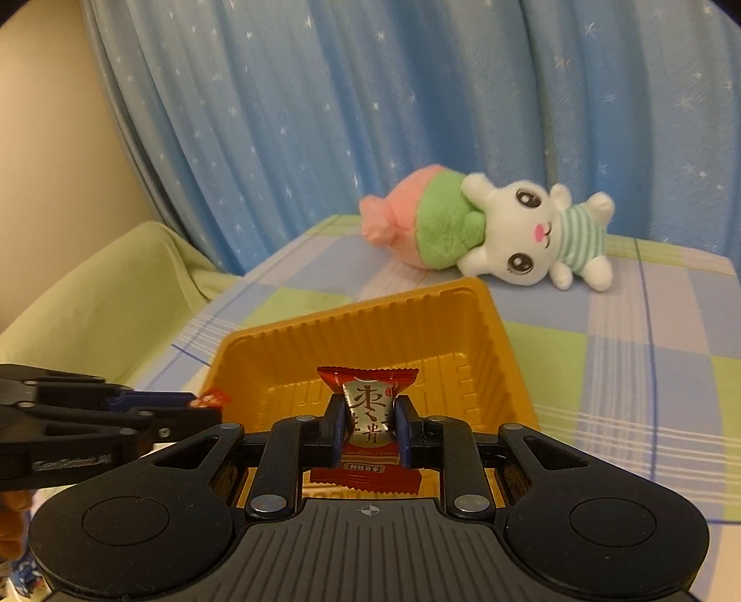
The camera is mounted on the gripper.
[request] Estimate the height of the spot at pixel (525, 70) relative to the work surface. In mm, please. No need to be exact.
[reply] 246 mm
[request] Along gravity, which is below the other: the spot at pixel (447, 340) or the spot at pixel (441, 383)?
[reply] the spot at pixel (441, 383)
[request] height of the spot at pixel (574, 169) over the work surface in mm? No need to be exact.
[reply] 80 mm
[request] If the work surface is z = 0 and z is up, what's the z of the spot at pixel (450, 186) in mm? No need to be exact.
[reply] 113 mm
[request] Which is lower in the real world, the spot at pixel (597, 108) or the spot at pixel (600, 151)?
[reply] the spot at pixel (600, 151)
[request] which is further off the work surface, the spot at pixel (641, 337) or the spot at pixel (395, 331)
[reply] the spot at pixel (395, 331)
